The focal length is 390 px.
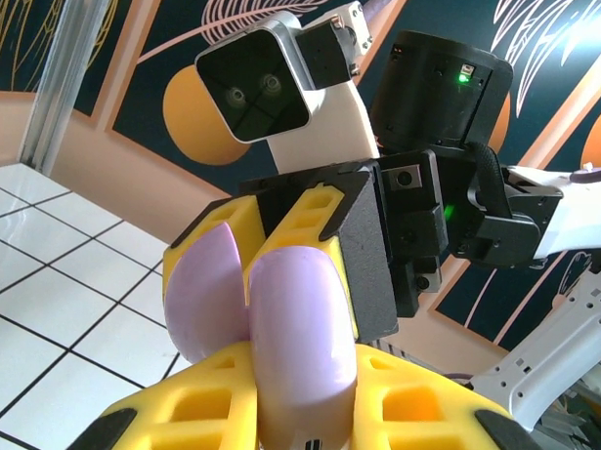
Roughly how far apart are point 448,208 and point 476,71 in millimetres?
85

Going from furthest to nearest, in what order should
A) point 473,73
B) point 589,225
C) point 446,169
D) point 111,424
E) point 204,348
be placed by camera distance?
point 589,225
point 446,169
point 473,73
point 204,348
point 111,424

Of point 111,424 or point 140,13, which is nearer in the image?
point 111,424

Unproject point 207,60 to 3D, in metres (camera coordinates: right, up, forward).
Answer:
(-0.037, 0.067, 0.155)

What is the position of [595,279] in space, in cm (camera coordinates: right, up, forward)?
(30.0, -5.6, 38.9)

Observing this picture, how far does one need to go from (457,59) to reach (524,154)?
55.6 cm

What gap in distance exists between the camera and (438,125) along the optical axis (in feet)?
0.68

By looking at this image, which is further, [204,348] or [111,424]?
[204,348]

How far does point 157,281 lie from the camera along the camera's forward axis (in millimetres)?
571

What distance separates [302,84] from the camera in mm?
152

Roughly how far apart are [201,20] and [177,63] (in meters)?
0.08

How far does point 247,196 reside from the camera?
0.535ft

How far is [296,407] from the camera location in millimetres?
66

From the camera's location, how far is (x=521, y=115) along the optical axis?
0.64 metres

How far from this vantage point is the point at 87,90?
68.2 centimetres

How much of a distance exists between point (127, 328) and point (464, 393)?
471 mm

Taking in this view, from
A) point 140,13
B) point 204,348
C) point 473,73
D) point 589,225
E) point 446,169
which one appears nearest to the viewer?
point 204,348

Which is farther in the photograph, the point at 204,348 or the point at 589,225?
the point at 589,225

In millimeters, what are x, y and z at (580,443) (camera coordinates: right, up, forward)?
(531, -414, 728)

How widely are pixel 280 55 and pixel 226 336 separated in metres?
0.10

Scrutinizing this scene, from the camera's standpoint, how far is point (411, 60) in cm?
20.3

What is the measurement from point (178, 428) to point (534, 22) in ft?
2.44

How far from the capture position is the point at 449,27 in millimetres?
608
